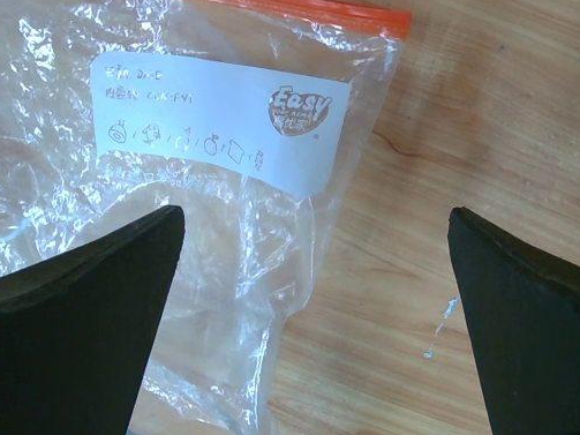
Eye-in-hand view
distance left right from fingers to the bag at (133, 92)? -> I'd say 9.7 centimeters to the left.
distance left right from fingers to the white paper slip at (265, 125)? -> I'd say 2.3 centimeters to the left.
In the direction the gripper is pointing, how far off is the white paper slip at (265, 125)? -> About 5.7 centimeters, forward only.
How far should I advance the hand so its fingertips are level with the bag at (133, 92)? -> About 9.4 centimeters, forward only.
